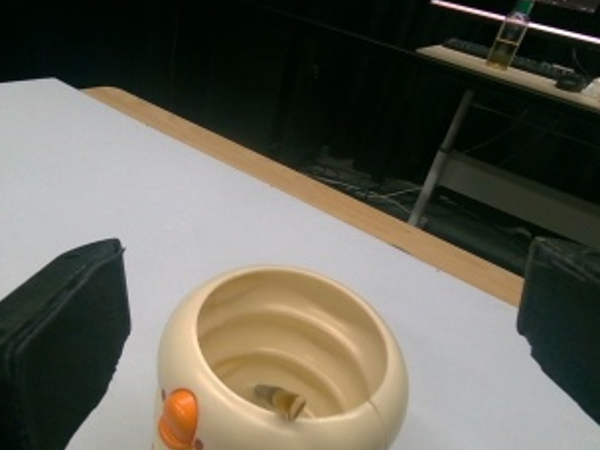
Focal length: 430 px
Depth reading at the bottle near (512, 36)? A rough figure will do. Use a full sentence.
In camera coordinates, the bottle near (512, 36) has a depth of 122 cm.

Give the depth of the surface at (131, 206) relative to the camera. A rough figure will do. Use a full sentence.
Along the camera's viewing axis, the surface at (131, 206) is 39 cm out.

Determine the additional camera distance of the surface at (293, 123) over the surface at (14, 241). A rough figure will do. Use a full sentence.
Taking the surface at (14, 241) as the reference, the surface at (293, 123) is farther away by 138 cm.

